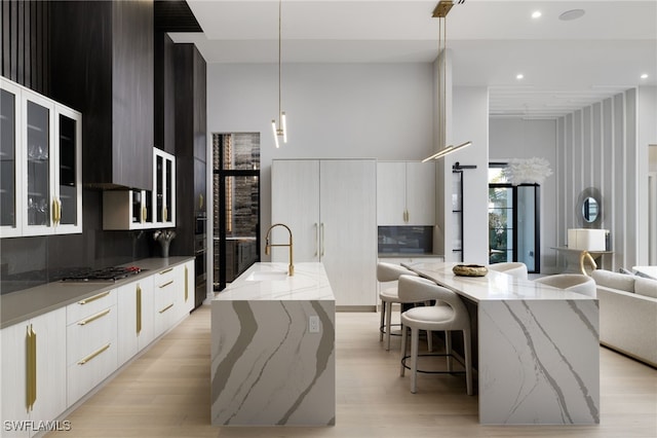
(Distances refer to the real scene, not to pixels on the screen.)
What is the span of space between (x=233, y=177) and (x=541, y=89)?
5.14 metres

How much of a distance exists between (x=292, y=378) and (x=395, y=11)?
386cm

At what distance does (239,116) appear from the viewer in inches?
241

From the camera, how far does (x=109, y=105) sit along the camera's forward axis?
3.29 metres

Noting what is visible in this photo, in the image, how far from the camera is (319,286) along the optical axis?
300 cm

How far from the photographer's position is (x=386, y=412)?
2.77m

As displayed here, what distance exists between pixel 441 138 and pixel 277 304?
4.00 metres

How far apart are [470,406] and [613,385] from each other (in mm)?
1241

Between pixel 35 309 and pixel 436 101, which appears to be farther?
pixel 436 101

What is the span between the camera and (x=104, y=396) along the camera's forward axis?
3031 millimetres

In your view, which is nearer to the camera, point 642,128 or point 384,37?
point 384,37

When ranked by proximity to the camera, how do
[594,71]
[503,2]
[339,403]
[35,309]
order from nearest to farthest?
[35,309] < [339,403] < [503,2] < [594,71]

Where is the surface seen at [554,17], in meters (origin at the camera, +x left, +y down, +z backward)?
(-2.48, -2.20, -4.71)

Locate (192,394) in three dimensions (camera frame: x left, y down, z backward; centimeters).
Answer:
(97, 125, -306)

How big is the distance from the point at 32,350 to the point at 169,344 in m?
2.09

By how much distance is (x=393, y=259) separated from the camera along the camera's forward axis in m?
5.84

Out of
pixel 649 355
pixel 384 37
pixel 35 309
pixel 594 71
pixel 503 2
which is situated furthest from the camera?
pixel 594 71

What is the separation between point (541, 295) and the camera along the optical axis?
107 inches

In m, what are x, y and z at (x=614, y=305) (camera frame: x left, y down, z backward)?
(-2.64, 0.80, -3.96)

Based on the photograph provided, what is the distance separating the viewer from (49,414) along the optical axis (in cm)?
241

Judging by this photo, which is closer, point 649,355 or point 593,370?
point 593,370

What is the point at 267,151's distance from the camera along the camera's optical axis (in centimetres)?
614

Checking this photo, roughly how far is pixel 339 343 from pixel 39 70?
3.43 metres
